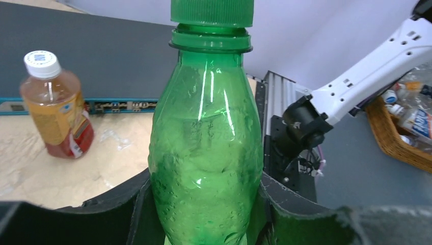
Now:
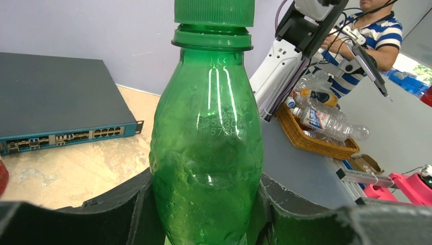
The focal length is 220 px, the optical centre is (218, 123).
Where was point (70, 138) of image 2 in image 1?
[144, 106]
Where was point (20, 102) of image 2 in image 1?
[108, 66]
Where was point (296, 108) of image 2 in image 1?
[397, 106]
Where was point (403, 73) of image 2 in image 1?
out of view
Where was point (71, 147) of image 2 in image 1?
[145, 115]
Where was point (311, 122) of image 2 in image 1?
[415, 126]
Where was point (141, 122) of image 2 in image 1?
hidden
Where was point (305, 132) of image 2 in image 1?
[402, 138]
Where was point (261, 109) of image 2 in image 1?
[347, 100]
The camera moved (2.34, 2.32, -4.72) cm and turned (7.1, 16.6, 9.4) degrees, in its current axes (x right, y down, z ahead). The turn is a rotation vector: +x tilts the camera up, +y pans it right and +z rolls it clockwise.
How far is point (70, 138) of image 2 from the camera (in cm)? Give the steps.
Same point in image 1: (144, 106)
Lens distortion: small
With the camera's turn undone = (144, 106) rotated by (-7.1, -16.6, -9.4) degrees = (63, 153)
Parallax in y = 153 − 138 = 15 px
Pixels from centre = 153 − 123 = 30 px
Depth = (focal length × move down − pixels from centre × move ahead) / parallax = (220 × 2.32 − 30 × (-4.72)) / 15 = (510.4 − (-141.6)) / 15 = 652 / 15 = 43.5 cm
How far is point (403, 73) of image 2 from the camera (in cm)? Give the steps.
Same point in image 1: out of view, so can't triangulate
Estimated depth ≈ 233.2 cm
